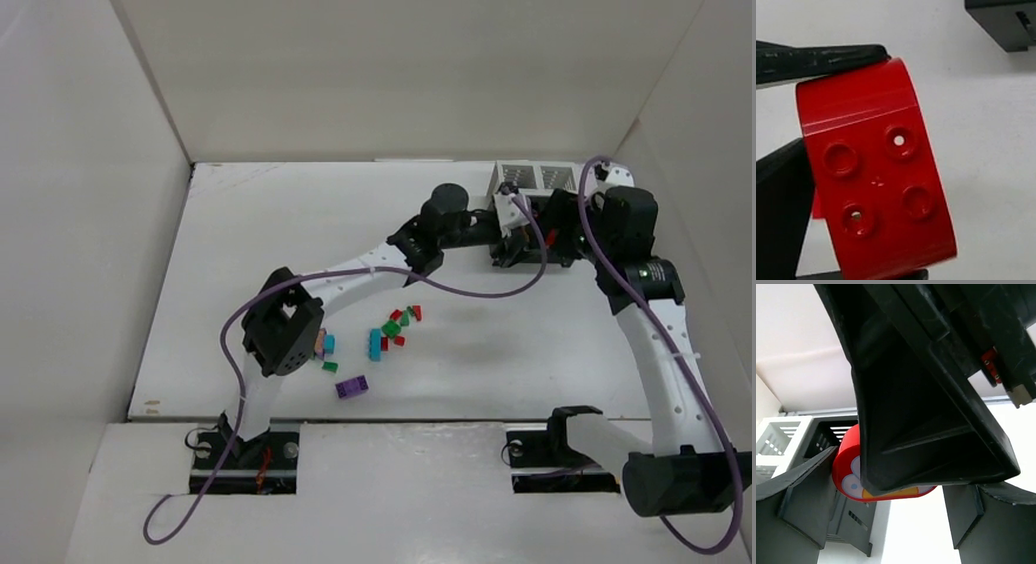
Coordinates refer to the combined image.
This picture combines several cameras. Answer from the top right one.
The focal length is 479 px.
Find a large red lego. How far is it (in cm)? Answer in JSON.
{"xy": [877, 174], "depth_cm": 12.5}
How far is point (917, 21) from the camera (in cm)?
45.3
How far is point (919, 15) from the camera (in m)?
0.454
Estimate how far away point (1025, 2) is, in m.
0.289
